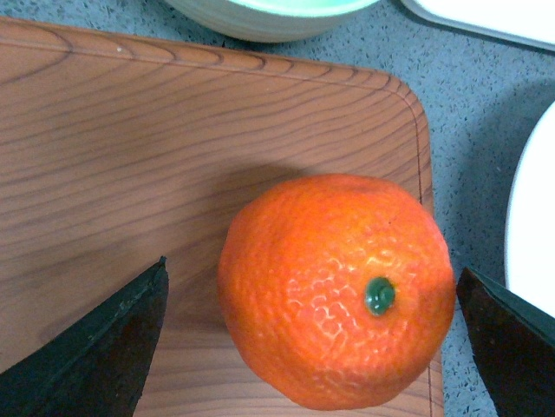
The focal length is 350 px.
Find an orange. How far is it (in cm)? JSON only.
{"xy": [324, 241], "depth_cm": 8.5}
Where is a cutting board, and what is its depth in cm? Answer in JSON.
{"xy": [137, 141], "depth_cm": 13.8}
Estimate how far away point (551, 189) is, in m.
0.183
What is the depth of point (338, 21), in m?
0.125
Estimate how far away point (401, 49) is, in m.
0.194
